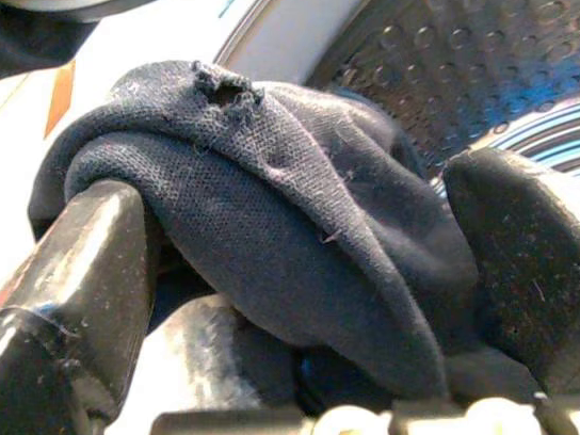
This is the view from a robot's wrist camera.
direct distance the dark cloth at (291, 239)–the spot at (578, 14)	0.38 m
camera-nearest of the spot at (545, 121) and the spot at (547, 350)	the spot at (547, 350)
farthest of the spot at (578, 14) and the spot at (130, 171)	the spot at (578, 14)
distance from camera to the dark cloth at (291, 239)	0.08 m
